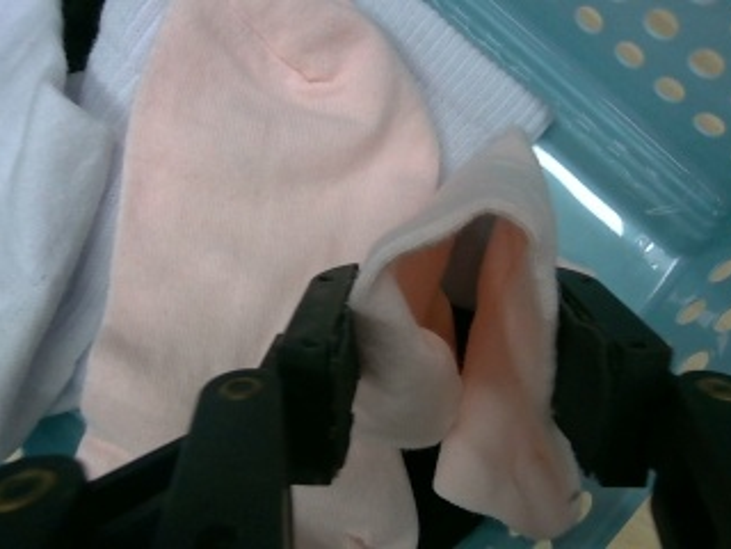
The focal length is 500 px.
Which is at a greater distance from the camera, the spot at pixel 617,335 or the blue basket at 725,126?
blue basket at 725,126
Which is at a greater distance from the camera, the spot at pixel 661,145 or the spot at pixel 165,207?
spot at pixel 661,145
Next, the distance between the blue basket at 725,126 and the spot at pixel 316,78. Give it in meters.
0.111
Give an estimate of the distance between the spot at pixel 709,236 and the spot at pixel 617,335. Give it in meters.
0.105
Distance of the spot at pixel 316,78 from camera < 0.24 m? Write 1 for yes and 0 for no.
1
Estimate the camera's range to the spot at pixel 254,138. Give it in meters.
0.126
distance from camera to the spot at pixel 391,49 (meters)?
0.135
